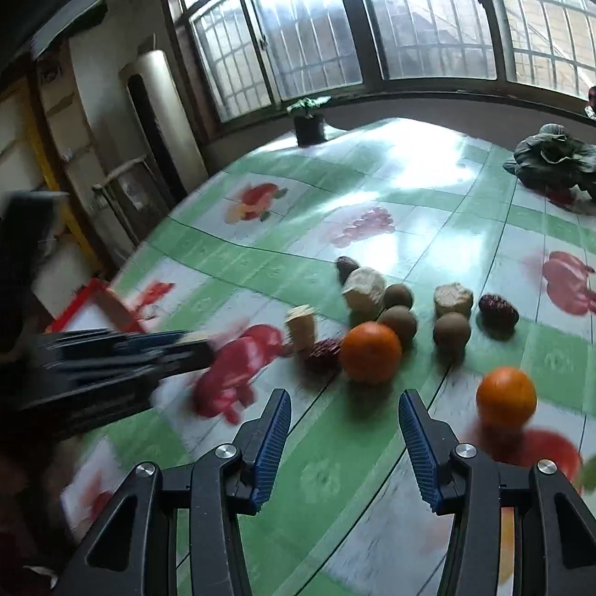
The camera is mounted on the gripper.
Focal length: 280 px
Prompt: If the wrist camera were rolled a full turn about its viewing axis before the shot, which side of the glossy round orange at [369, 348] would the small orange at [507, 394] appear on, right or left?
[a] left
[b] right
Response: [b]

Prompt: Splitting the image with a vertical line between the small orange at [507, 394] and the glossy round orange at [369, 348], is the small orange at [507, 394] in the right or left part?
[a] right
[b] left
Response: [a]

